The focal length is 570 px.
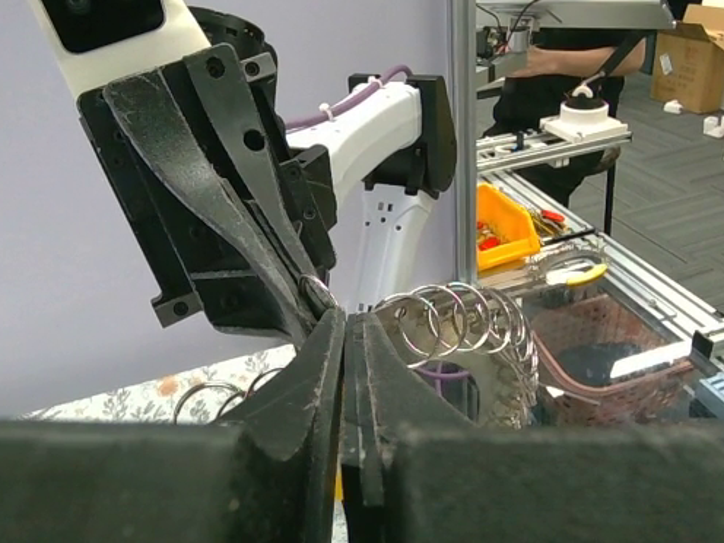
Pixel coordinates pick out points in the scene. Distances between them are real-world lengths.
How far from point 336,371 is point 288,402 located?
1.8 cm

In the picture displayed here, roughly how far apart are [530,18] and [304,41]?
46.6cm

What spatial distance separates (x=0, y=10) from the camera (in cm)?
60.3

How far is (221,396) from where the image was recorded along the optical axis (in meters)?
0.789

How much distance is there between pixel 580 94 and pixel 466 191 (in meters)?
0.716

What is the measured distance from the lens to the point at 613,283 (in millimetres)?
918

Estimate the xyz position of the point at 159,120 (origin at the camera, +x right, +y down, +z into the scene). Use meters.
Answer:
(-0.072, -0.053, 0.198)

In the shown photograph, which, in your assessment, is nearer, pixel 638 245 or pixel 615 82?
pixel 615 82

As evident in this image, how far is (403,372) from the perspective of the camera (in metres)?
0.100

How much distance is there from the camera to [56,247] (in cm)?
74.8

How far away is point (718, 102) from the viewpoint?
3.991 meters

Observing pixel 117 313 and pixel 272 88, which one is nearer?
pixel 272 88

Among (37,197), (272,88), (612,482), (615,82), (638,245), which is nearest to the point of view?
(612,482)

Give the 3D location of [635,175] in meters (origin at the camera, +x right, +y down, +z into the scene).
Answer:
(1.585, -0.554, 3.265)

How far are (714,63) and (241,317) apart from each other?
457.4 cm

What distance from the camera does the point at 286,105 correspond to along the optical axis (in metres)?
0.743

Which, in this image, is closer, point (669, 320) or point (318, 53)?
point (318, 53)

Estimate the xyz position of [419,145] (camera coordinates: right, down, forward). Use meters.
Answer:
(0.056, -0.123, 0.551)

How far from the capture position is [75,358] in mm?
835

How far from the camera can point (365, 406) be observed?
85mm

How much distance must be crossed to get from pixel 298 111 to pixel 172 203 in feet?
1.872

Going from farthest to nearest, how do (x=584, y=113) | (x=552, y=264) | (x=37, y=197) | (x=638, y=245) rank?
(x=638, y=245) → (x=584, y=113) → (x=552, y=264) → (x=37, y=197)

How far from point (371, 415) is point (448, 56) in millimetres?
760
